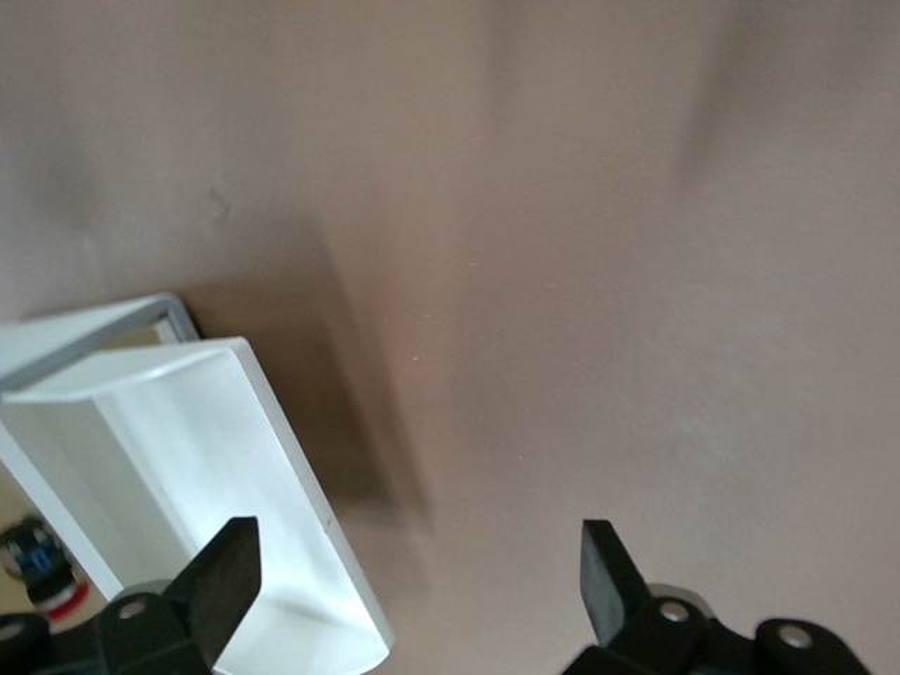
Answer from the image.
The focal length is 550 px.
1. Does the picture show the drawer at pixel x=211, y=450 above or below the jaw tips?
Above
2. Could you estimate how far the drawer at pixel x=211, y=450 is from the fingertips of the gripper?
Around 10.8 in
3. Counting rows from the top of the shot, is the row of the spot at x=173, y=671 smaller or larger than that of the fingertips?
Larger
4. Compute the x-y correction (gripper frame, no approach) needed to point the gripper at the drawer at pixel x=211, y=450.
6.4 in left and 1.3 in down
